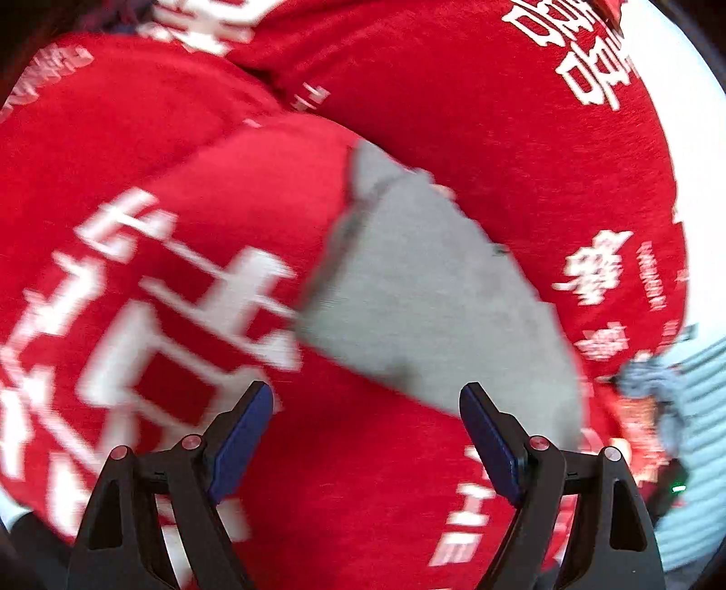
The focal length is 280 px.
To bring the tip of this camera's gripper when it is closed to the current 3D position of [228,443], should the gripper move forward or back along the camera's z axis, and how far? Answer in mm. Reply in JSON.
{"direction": "back", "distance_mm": 60}

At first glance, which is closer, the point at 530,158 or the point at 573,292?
the point at 530,158

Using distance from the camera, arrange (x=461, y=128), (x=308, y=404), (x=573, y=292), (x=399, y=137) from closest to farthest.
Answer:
(x=308, y=404)
(x=461, y=128)
(x=399, y=137)
(x=573, y=292)

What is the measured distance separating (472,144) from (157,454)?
432 mm

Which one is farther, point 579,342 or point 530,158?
point 579,342

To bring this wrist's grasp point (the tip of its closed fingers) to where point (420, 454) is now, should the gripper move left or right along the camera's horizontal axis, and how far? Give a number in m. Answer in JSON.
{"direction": "right", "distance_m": 0.032}

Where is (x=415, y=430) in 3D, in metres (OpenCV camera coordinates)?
(0.029, 0.069, 0.151)

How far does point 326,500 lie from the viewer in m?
0.11

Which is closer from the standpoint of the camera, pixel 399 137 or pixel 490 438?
pixel 490 438

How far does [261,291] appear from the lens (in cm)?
13.2

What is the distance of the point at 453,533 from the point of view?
13.5 cm

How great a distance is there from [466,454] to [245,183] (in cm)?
24.0

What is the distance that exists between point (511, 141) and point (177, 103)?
40.8 cm

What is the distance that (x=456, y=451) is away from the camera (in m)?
0.16

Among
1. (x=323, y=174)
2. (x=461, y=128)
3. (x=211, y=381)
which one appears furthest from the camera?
(x=461, y=128)

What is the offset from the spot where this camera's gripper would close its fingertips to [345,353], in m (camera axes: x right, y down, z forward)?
(-0.010, -0.013, 0.006)

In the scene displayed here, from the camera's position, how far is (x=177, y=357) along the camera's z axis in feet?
0.32

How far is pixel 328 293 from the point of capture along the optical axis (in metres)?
0.14

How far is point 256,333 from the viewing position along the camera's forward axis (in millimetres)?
122

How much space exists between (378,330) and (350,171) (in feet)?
0.59

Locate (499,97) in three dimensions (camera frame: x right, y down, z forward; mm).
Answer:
(181, -288, 266)

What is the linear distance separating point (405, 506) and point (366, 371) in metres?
0.08

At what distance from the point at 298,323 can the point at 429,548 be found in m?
0.16

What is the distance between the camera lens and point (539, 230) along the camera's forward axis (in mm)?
395

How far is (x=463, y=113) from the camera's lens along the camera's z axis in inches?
11.42

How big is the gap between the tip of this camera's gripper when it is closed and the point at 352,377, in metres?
0.01

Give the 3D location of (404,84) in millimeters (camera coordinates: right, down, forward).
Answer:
(50, -295, 276)
